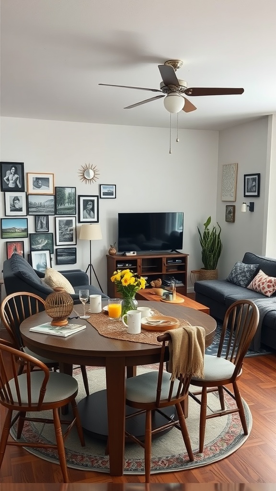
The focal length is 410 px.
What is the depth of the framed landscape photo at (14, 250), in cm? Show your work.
Endpoints: (9, 241), (9, 258)
True span ~ 25.0 cm
Apparent span = 258 - 241 = 17 px
Distance from the camera = focal length * true span / apparent span = 410 * 25.0 / 17 = 602.9 cm
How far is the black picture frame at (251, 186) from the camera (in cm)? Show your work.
Endpoints: (252, 173), (252, 197)
True span ~ 34.7 cm
Apparent span = 197 - 173 = 24 px
Distance from the camera = focal length * true span / apparent span = 410 * 34.7 / 24 = 592.8 cm
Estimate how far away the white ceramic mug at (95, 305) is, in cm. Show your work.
Endpoints: (95, 294), (95, 313)
True span ~ 13.7 cm
Apparent span = 313 - 294 = 19 px
Distance from the camera = focal length * true span / apparent span = 410 * 13.7 / 19 = 295.6 cm
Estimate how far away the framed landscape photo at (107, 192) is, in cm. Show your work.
Endpoints: (99, 191), (116, 191)
True span ~ 25.8 cm
Apparent span = 116 - 99 = 17 px
Distance from the camera = focal length * true span / apparent span = 410 * 25.8 / 17 = 622.2 cm
